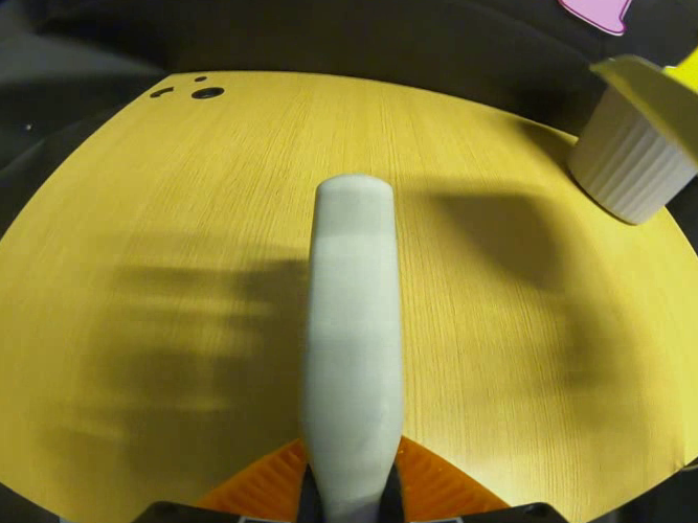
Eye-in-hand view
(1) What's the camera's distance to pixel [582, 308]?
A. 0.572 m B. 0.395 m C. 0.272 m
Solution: C
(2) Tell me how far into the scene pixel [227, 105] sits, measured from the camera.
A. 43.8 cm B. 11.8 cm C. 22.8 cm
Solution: A
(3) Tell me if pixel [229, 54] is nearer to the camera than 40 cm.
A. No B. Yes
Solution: A
